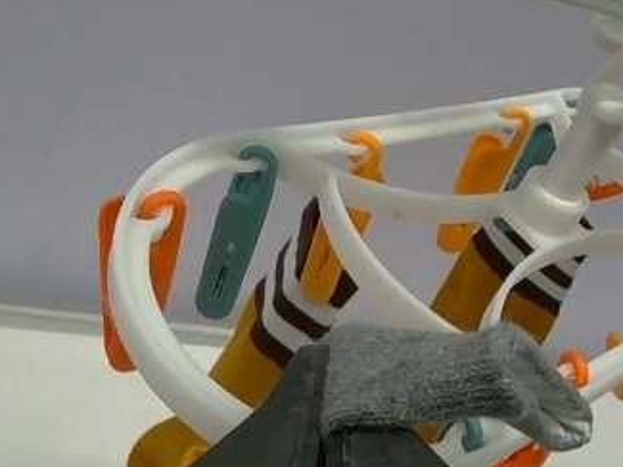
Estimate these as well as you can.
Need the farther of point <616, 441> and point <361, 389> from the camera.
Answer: Point <616, 441>
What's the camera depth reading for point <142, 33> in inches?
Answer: 20.5 inches
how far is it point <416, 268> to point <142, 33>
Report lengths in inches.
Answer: 13.2 inches
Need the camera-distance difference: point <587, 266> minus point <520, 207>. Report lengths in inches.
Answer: 18.7 inches
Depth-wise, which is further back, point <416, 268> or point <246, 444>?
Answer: Point <416, 268>
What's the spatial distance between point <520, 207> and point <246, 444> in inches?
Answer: 7.1 inches
